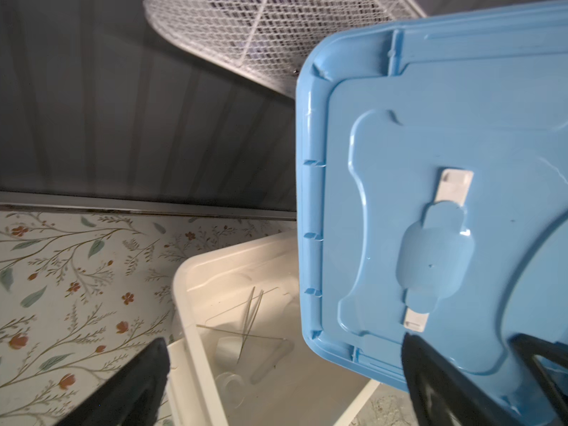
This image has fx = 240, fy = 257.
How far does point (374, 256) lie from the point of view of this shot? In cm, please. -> 22.4
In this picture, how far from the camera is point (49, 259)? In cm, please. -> 35.1
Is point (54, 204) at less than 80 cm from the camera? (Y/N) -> Y
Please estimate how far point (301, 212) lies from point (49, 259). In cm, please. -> 38.5
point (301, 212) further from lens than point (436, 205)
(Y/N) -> Y
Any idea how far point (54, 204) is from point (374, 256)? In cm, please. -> 49.6
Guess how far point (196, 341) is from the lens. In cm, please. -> 24.0
